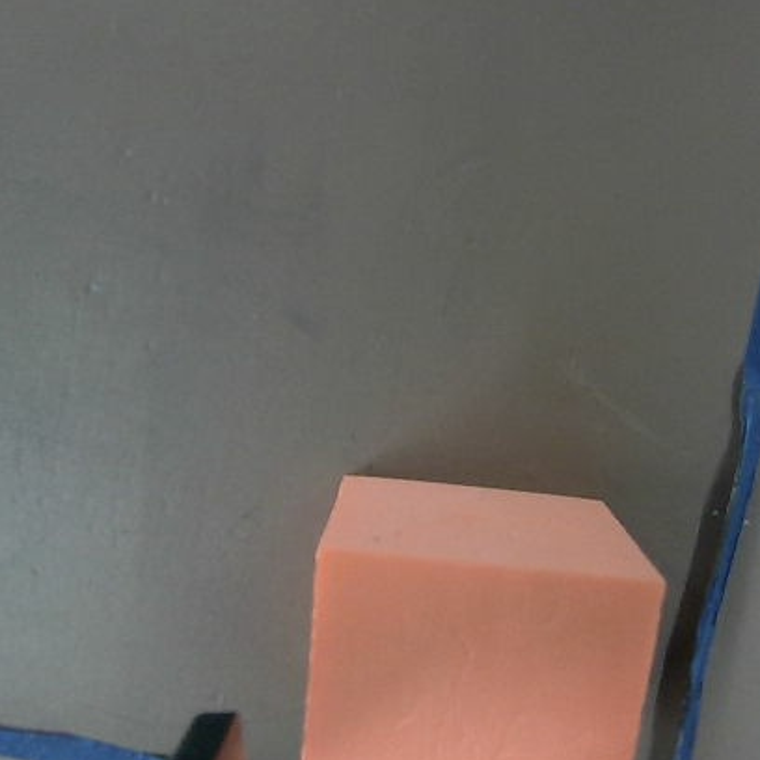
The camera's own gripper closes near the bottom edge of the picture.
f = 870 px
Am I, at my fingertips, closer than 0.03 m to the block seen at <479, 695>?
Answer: Yes
